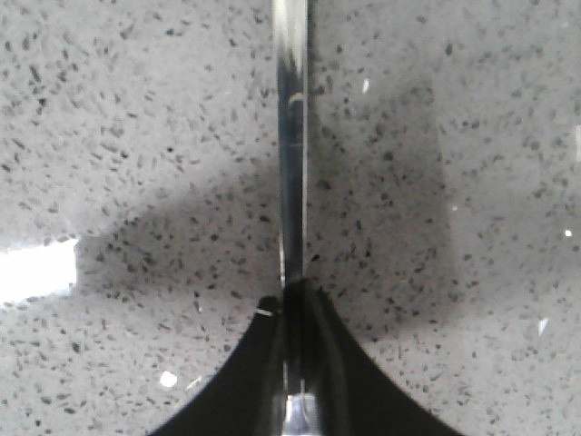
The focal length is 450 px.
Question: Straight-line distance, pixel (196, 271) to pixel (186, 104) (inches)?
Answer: 2in

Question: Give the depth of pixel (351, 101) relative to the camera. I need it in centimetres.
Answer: 12cm from the camera.

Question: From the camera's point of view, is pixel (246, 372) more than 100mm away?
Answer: nope

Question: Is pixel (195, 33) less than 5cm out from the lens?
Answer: nope

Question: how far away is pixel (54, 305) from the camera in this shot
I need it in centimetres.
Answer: About 12cm from the camera.

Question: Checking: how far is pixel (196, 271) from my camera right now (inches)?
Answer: Roughly 5in.

